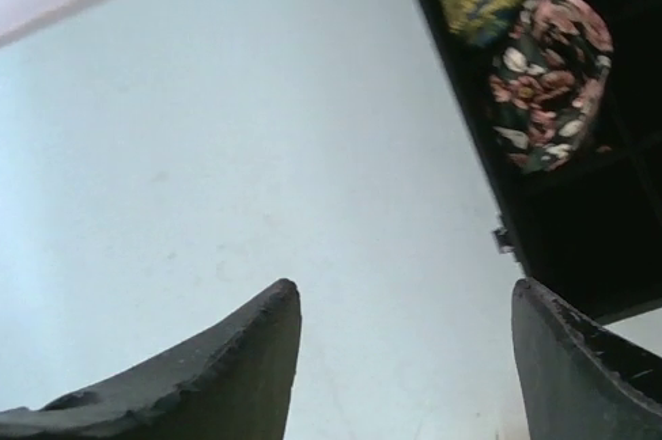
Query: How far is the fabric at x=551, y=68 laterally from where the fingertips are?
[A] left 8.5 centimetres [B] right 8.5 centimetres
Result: B
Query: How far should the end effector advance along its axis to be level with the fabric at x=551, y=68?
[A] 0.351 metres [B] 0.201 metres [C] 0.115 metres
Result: B
